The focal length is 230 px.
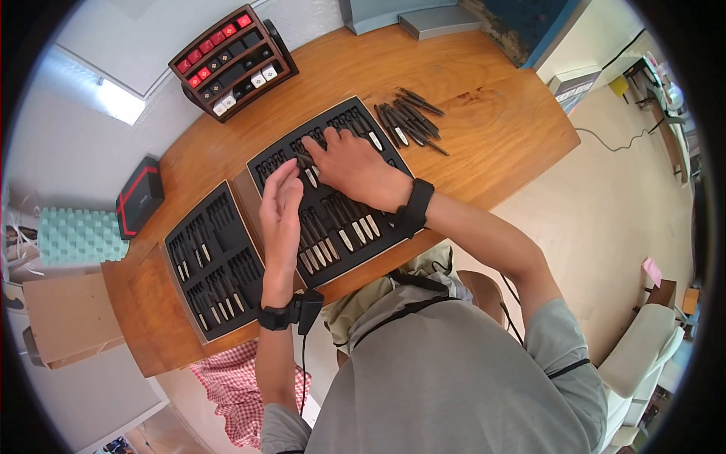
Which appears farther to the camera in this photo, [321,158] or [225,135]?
[225,135]

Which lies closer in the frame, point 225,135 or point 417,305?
point 225,135

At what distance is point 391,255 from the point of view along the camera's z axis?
0.352 m

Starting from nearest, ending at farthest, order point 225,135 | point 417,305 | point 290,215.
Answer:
point 290,215 → point 225,135 → point 417,305

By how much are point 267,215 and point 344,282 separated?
164 millimetres

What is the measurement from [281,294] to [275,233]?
7.8 cm

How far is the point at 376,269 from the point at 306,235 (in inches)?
4.72

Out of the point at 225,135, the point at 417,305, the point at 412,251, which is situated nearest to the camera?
the point at 412,251

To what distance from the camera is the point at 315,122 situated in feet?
1.149

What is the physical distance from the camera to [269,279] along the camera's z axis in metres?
0.269

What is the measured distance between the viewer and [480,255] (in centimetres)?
24.5

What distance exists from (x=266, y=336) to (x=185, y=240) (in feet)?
0.895

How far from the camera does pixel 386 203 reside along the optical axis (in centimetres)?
25.7

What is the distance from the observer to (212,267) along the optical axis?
1.212 ft

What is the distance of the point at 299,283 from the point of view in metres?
0.347

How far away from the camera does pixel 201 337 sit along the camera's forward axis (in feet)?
1.279

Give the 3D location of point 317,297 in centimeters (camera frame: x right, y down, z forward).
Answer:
(-5.1, 8.9, 31.0)

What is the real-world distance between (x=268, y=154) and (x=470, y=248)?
33.6 centimetres

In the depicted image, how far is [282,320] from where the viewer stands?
0.279m

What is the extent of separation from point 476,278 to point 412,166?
0.448 meters

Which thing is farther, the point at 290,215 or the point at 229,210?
the point at 229,210

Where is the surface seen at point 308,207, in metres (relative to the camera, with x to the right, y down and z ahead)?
(-0.071, -0.038, 0.352)

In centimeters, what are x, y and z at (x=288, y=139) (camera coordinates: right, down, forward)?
(-11.0, -15.6, 35.6)
